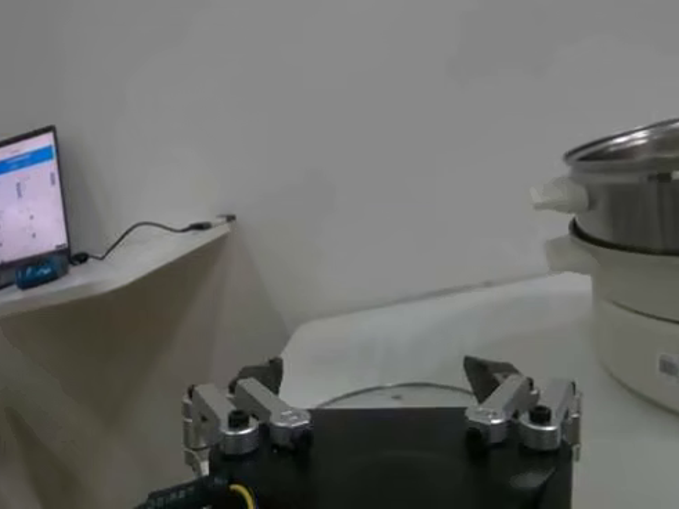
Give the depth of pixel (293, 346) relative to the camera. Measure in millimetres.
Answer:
around 731 millimetres
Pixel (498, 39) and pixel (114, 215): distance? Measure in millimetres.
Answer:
around 731 millimetres
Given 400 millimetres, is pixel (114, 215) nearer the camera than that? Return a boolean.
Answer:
false
